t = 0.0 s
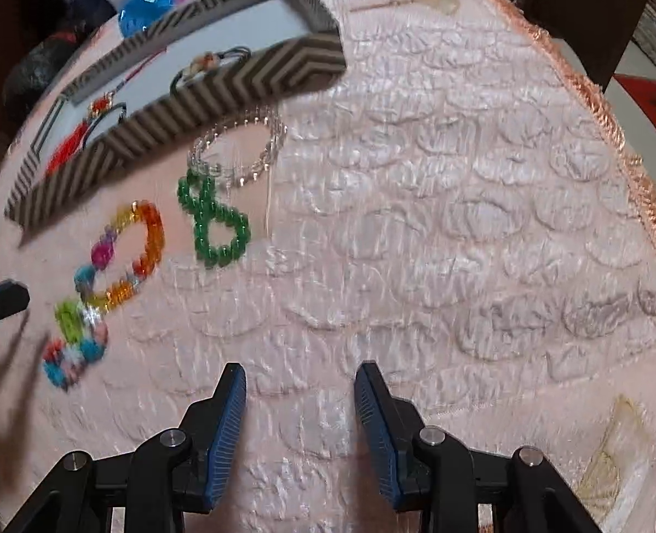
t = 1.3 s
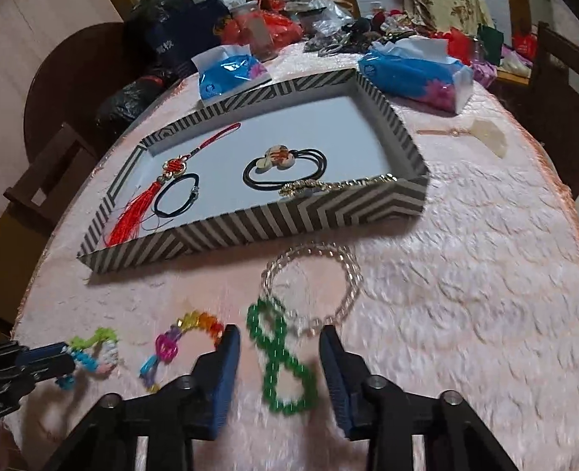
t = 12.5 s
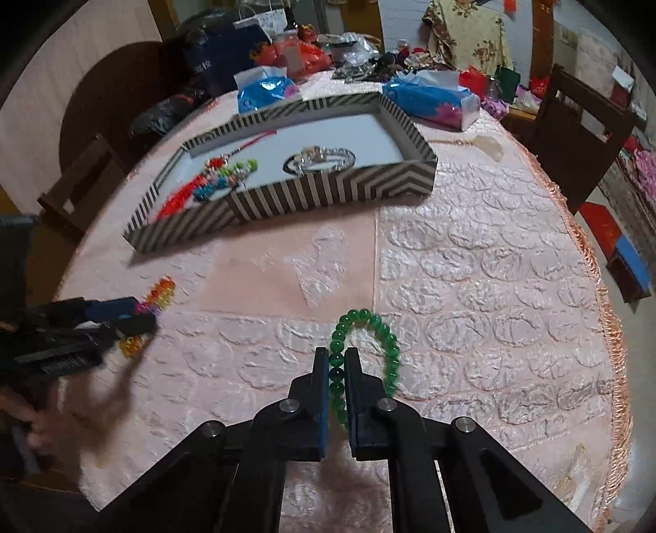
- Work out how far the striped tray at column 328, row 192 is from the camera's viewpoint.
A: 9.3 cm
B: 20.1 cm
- B: 20.1 cm
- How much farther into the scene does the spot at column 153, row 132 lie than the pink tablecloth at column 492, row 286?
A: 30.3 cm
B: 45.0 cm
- B: 45.0 cm
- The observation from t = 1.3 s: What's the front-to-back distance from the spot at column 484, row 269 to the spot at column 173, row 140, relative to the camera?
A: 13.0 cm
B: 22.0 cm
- B: 22.0 cm
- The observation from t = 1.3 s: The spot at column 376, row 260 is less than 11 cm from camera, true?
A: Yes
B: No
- B: No
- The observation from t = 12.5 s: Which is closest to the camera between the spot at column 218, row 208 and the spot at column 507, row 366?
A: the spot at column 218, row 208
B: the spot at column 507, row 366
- B: the spot at column 507, row 366
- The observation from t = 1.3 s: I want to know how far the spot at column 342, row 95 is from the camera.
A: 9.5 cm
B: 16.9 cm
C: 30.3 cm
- C: 30.3 cm
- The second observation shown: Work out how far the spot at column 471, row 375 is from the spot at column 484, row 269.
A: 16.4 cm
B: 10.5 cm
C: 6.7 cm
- C: 6.7 cm
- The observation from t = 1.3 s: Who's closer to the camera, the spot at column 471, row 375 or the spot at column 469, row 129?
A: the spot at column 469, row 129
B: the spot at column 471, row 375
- B: the spot at column 471, row 375
